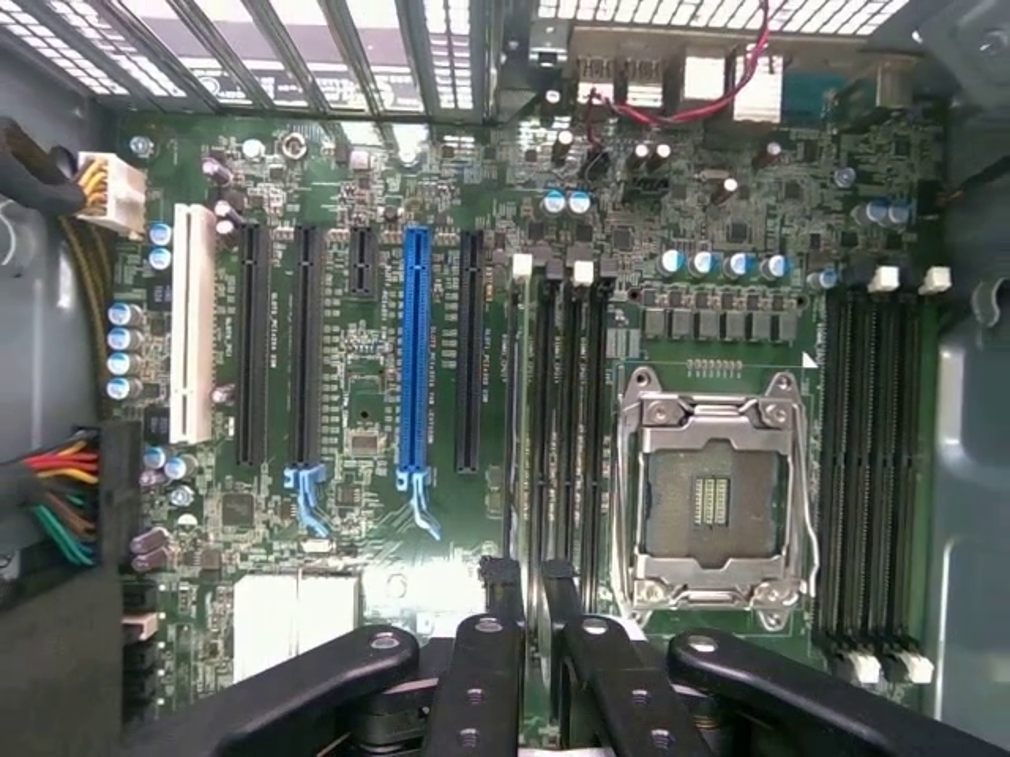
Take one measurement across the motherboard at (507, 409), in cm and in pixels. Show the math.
Actual size ≈ 31.6 cm
Edge pixels: (120, 414), (930, 404)
Size in the image = sqrt((930 - 120)^2 + (414 - 404)^2) = 810 px
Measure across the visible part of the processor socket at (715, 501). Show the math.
Actual size ≈ 8.3 cm
Edge pixels: (712, 607), (719, 394)
Size in the image = sqrt((719 - 712)^2 + (607 - 394)^2) = 213 px
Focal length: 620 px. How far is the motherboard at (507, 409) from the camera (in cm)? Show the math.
Depth = focal length * actual size / size in the image = 620 * 31.6 / 810 = 24.2 cm
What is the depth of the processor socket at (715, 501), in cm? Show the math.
Depth = focal length * actual size / size in the image = 620 * 8.3 / 213 = 24.2 cm
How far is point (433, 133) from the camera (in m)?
0.24
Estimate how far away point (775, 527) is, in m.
0.24
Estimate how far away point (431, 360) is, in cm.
23.9
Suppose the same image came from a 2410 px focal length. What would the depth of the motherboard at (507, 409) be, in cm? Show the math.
Depth = focal length * actual size / size in the image = 2410 * 31.6 / 810 = 94.0 cm
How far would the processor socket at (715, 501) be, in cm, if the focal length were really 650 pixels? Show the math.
Depth = focal length * actual size / size in the image = 650 * 8.3 / 213 = 25.3 cm
